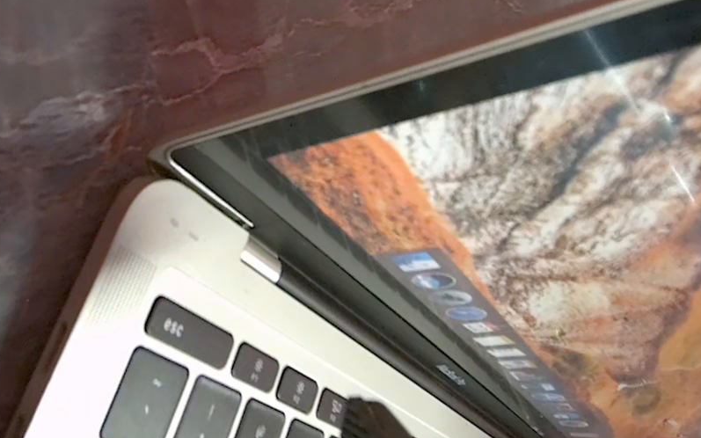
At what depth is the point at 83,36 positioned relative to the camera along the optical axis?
9.7 centimetres

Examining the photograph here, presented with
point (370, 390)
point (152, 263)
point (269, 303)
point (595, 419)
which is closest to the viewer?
point (152, 263)

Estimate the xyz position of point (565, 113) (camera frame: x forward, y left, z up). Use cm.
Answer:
(9.8, -2.9, 1.5)

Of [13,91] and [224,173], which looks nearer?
[13,91]

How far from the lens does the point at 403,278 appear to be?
0.500ft

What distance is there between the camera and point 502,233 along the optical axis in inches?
5.16

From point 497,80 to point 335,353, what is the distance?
0.314 ft

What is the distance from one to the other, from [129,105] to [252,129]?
2.8 centimetres

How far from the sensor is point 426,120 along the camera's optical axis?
9.8cm

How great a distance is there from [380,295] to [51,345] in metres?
0.08

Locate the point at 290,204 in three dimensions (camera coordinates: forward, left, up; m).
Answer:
(0.121, 0.012, 0.003)

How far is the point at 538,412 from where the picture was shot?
0.26m

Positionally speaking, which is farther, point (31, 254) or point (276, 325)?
point (276, 325)

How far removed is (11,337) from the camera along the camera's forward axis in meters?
0.10

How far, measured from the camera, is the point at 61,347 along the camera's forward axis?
0.10 metres

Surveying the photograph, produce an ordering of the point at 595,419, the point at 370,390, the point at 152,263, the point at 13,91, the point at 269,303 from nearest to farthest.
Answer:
the point at 13,91 < the point at 152,263 < the point at 269,303 < the point at 370,390 < the point at 595,419

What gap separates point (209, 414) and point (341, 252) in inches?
1.68

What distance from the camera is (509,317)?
172 millimetres

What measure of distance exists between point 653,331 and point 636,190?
68 mm

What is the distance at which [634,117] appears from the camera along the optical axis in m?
0.10

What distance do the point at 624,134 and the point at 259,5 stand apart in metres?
0.08

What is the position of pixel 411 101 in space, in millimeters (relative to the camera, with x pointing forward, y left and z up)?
(94, -8, 17)

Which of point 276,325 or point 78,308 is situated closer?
point 78,308
